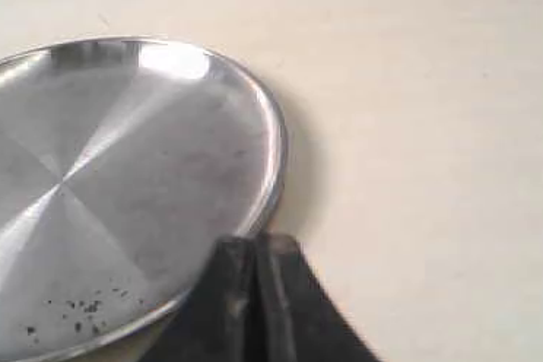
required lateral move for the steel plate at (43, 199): left
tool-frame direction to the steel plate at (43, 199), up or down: down
